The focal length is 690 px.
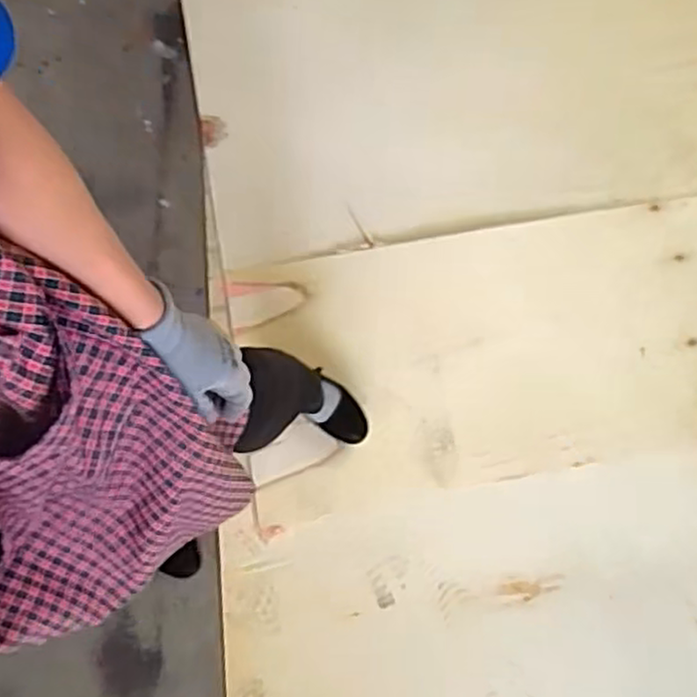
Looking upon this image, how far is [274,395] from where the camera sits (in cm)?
92.5

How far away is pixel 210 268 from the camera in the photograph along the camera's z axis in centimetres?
146.0

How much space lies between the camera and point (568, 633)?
1256 millimetres

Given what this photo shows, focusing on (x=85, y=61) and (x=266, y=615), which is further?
(x=85, y=61)

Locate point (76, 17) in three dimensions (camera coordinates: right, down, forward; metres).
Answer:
(-0.598, -0.735, 1.608)

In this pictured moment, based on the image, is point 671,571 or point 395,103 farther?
point 395,103

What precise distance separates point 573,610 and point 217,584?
66.5cm

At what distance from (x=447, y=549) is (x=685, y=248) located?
2.580 feet

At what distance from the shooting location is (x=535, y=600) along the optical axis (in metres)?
1.266

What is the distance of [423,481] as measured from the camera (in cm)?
131.5

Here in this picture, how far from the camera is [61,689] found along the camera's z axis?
129.8cm

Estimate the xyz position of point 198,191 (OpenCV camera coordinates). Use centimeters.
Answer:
(-31.4, -33.2, 150.6)

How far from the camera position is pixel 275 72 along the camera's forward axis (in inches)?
62.55

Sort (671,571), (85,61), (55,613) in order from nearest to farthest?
(55,613) → (671,571) → (85,61)

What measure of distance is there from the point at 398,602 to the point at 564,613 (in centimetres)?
31.2

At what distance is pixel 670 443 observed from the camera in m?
1.288

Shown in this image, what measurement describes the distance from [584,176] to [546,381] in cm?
43.9

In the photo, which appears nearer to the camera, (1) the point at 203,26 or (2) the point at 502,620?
(2) the point at 502,620

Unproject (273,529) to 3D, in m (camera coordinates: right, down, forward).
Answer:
(-0.137, 0.342, 1.313)

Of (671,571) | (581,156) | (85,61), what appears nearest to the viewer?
(671,571)

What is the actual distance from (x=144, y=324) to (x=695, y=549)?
1.135 m

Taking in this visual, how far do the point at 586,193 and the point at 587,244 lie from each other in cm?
11.0

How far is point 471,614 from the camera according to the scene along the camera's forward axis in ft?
4.150
